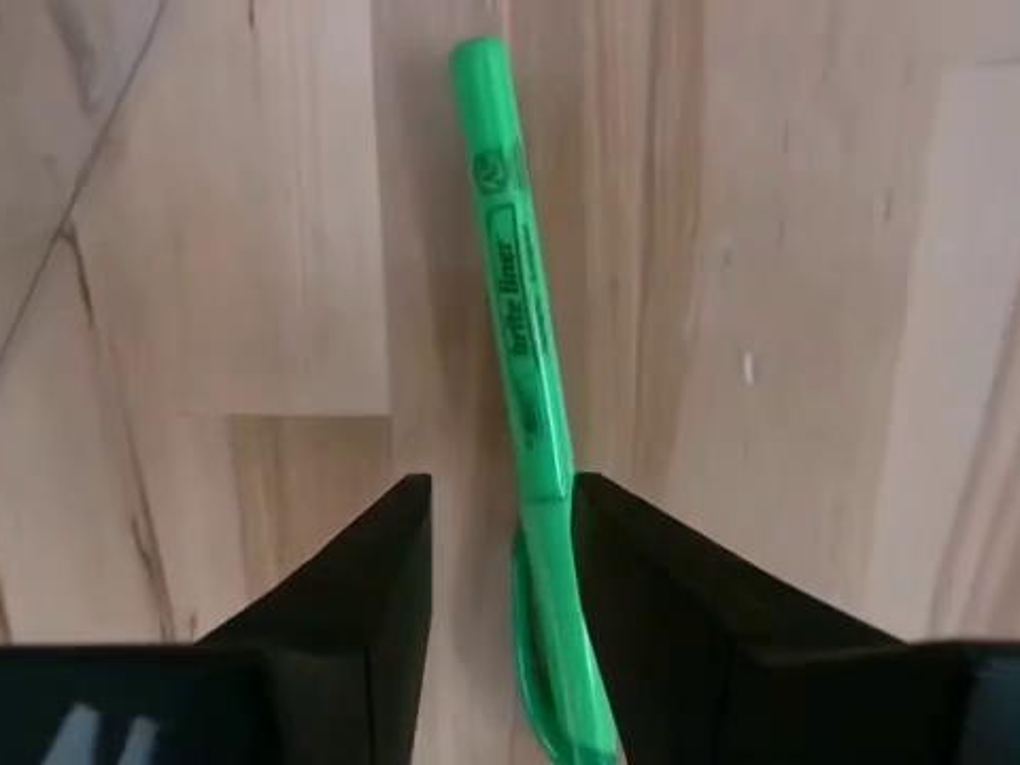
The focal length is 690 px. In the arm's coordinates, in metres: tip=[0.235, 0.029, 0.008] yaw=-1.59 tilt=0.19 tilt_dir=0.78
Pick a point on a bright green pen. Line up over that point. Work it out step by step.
Bright green pen: pixel (513, 319)
Where the gripper would land: (512, 473)
Offset right in the image ≈ -0.001 m
Offset up in the image ≈ 0.027 m
Image right, in the arm's axes = (cos(yaw), sin(yaw)) = (cos(-1.59), sin(-1.59)) = (-0.019, -1.000)
Image up, in the arm's axes = (-sin(yaw), cos(yaw)) = (1.000, -0.019)
Move = offset right * image right + offset up * image up = -0.001 * (-0.019, -1.000) + 0.027 * (1.000, -0.019) = (0.027, 0.000) m
Target = tip + move = (0.235, 0.029) + (0.027, 0.000) = (0.262, 0.029) m
Distance to move = sqrt(0.027^2 + 0.000^2) = 0.027 m
Already lined up (within 0.02 m)? 0.027 >= 0.02, so no
